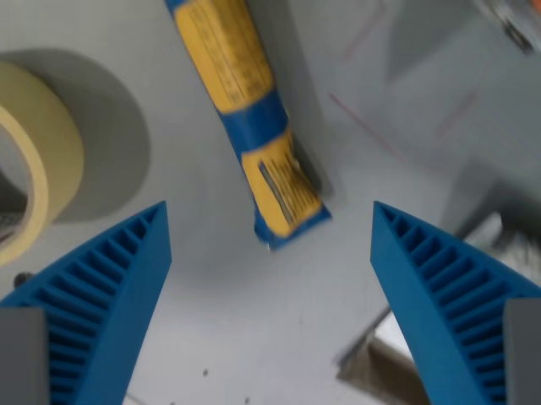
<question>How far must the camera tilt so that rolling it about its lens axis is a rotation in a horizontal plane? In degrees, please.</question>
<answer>about 23°</answer>
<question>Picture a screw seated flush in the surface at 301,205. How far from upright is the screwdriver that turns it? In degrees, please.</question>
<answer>about 33°</answer>
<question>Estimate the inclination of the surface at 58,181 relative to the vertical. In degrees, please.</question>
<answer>about 1°</answer>
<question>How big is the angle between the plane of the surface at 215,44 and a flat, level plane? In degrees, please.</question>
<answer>about 15°</answer>
